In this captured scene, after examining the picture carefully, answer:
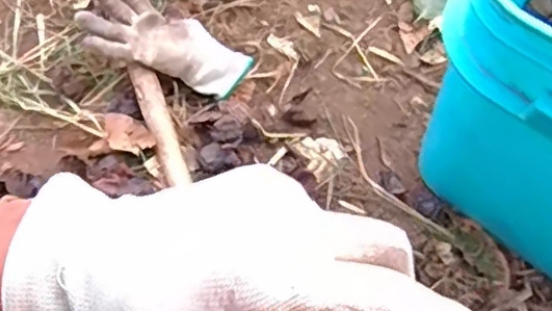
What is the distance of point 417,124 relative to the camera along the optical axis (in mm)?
825

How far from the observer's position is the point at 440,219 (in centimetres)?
75.7

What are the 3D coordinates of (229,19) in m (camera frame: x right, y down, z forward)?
(-0.067, -0.182, 0.880)

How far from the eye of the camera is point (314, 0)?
89.6cm

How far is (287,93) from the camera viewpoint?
2.740 feet

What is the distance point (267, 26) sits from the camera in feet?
2.892

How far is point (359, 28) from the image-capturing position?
89.0cm

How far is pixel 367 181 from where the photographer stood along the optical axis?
0.779m

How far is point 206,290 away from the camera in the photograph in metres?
0.196

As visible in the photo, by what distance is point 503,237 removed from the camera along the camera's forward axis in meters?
0.754

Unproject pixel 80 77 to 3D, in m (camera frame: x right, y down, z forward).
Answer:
(-0.255, -0.101, 0.823)

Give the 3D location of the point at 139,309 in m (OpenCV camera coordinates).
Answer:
(-0.044, 0.050, 0.206)
